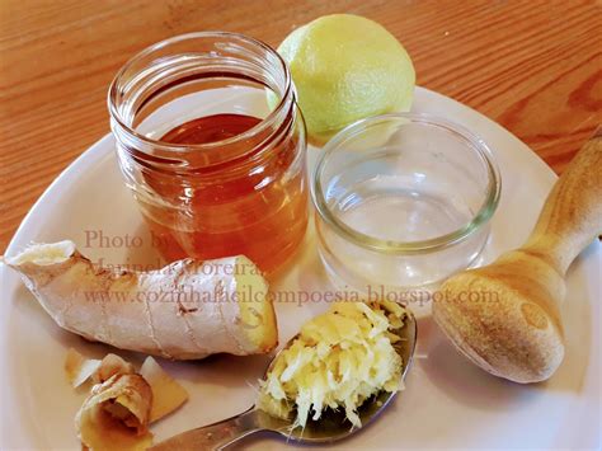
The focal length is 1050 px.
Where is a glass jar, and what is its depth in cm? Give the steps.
Location: (225, 156)
Opposite edges: (169, 40), (266, 271)
Apparent size = √((266 - 169)² + (271 - 40)²) = 251 px
Physical size ≈ 9.4 cm
Depth = focal length × physical size / apparent size = 1050 × 9.4 / 251 = 39.3 cm
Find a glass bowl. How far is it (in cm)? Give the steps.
Location: (403, 201)
Opposite edges: (319, 252), (489, 150)
Apparent size = √((489 - 319)² + (252 - 150)²) = 198 px
Physical size ≈ 8.0 cm
Depth = focal length × physical size / apparent size = 1050 × 8.0 / 198 = 42.4 cm
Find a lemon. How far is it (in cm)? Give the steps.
Location: (347, 71)
Opposite edges: (278, 52), (414, 81)
Apparent size = √((414 - 278)² + (81 - 52)²) = 139 px
Physical size ≈ 5.5 cm
Depth = focal length × physical size / apparent size = 1050 × 5.5 / 139 = 41.5 cm
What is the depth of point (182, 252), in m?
0.400
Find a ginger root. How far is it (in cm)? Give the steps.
Location: (154, 302)
Opposite edges: (4, 259), (276, 325)
Apparent size = √((276 - 4)² + (325 - 259)²) = 280 px
Physical size ≈ 9.7 cm
Depth = focal length × physical size / apparent size = 1050 × 9.7 / 280 = 36.4 cm
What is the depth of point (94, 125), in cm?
50.1
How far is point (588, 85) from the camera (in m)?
0.491
